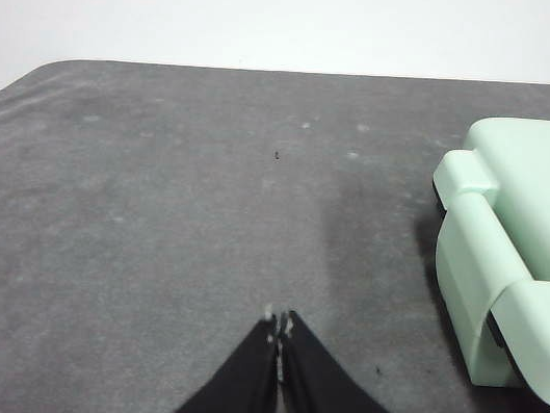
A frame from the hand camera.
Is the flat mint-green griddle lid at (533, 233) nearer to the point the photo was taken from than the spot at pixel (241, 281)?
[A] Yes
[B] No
A

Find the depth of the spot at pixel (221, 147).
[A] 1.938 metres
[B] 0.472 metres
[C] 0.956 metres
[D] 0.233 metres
B

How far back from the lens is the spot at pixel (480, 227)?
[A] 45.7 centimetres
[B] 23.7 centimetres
B

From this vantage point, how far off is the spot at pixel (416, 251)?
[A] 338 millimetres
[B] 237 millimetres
A

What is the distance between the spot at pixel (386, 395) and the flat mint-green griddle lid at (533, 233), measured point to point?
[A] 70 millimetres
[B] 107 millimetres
B

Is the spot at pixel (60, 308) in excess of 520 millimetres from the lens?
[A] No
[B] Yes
A

